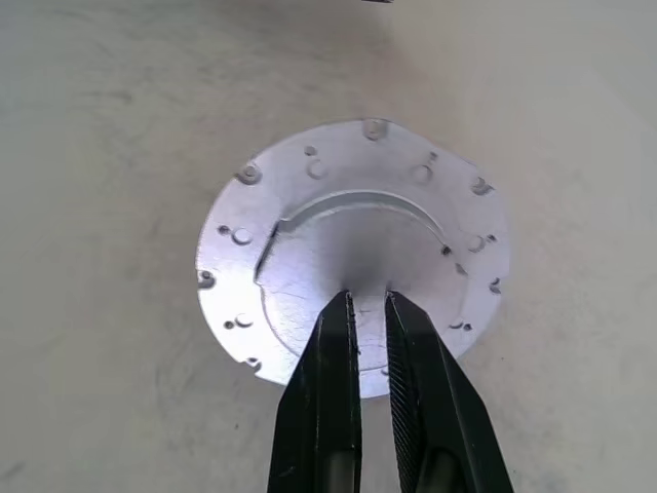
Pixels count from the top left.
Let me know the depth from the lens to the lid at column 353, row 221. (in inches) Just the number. 4.2
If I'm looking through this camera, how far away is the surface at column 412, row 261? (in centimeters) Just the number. 11.0
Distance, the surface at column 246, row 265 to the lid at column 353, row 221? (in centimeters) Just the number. 3.0
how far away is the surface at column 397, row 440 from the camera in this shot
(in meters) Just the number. 0.078
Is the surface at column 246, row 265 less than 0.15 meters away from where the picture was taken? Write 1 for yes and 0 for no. 1
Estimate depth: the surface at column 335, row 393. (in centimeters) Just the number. 6.6
